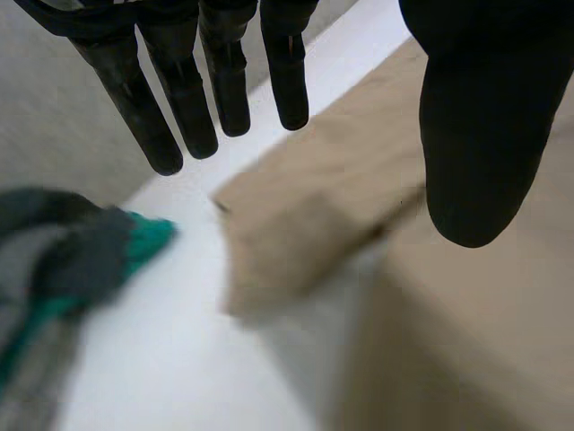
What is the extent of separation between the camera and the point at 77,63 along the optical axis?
592 mm

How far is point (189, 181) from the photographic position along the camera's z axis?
57.1 cm

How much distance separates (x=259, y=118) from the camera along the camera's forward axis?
1.964ft

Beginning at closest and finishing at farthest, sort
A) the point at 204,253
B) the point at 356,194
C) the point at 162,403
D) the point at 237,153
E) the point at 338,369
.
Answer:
the point at 338,369, the point at 162,403, the point at 356,194, the point at 204,253, the point at 237,153

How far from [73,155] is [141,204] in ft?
0.50

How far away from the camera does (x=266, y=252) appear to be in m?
0.33

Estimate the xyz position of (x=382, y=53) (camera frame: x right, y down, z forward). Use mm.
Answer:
(135, -236, 500)

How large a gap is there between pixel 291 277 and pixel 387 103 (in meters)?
0.23

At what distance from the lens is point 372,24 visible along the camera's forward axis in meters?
0.61

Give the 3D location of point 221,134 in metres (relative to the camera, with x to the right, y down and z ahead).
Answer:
(-0.122, -0.156, 0.652)

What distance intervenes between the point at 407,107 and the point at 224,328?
286mm

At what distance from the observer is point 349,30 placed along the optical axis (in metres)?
0.67

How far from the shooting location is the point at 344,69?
534 mm

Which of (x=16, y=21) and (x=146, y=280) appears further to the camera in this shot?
(x=16, y=21)

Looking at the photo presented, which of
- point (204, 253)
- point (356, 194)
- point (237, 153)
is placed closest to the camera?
point (356, 194)

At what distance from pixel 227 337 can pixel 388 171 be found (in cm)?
19.8

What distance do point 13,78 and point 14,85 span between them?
11mm

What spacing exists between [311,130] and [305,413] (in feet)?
1.09

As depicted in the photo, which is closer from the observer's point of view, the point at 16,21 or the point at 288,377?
the point at 288,377

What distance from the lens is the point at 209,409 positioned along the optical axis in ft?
0.80

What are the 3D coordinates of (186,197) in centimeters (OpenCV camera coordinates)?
(-15.1, -3.1, 52.7)

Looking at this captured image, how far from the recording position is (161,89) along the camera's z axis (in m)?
0.66

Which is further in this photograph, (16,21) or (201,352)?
(16,21)
